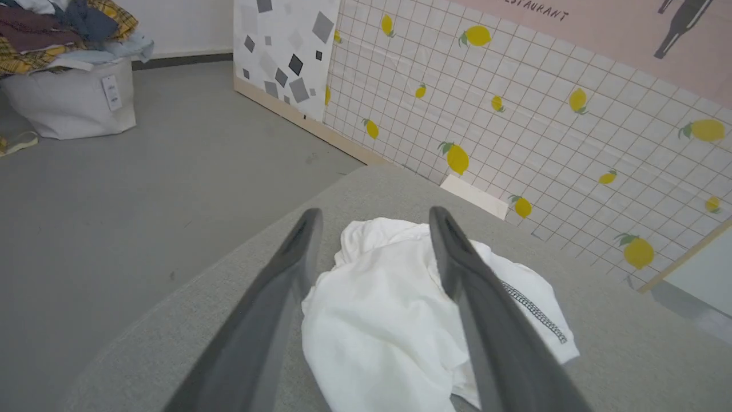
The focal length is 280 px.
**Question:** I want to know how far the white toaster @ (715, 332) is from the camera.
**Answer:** This image doesn't seem to have a white toaster in it.

**Question:** Estimate the distance from the camera to the panel @ (286, 52).
**Answer:** about 114.3cm

**Question:** Depth-wise, which is further back, the surface at (579, 125) or the surface at (233, 162)?
**Answer:** the surface at (233, 162)

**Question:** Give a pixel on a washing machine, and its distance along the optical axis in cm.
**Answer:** The camera can't see the washing machine from here.

**Question:** Taking 20cm as the threshold, is the surface at (268, 242) beyond it from the camera? Return a boolean.
**Answer:** true

